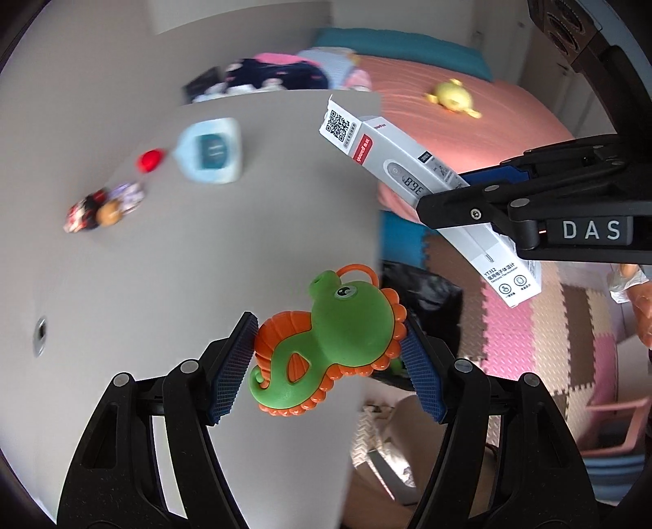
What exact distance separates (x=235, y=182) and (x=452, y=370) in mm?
291

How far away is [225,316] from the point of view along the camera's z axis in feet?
0.647

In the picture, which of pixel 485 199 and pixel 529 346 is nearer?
pixel 485 199

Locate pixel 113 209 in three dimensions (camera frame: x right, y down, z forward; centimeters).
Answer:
(-29.7, -7.0, 25.0)

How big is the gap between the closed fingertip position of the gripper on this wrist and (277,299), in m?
0.084

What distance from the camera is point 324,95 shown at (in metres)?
0.403

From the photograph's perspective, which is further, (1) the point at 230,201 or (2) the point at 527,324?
(2) the point at 527,324

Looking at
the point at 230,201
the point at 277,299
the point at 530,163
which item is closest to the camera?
the point at 530,163

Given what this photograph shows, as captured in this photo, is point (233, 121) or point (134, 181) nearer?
point (134, 181)

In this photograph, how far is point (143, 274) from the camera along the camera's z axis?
0.726 feet

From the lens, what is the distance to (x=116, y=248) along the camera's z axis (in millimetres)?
243

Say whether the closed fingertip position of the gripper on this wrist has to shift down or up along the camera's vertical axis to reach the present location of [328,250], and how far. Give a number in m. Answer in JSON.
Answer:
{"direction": "up", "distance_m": 0.043}

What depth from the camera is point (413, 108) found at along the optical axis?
0.889 metres

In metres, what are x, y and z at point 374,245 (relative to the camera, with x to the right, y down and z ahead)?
(0.043, -0.013, 0.227)

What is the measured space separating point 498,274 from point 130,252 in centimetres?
36.1

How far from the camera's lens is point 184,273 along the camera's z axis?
220 millimetres

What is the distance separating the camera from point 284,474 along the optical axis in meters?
0.131

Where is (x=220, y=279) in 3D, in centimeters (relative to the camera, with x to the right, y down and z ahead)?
(-9.8, 1.7, 21.6)

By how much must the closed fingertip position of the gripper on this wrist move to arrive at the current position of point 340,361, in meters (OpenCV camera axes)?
(0.005, 0.005, -0.037)

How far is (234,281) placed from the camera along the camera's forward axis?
21.4 cm

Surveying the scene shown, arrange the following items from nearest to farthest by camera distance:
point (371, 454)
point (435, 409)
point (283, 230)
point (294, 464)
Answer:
point (435, 409)
point (294, 464)
point (283, 230)
point (371, 454)

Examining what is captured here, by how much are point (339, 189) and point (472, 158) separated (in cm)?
75.8

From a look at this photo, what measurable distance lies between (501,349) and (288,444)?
1024 mm

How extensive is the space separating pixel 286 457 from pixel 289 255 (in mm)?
170

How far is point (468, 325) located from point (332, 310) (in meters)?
0.993

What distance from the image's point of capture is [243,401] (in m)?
0.161

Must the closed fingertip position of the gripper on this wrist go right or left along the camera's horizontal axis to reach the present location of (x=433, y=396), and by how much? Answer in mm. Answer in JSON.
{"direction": "right", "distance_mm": 35}
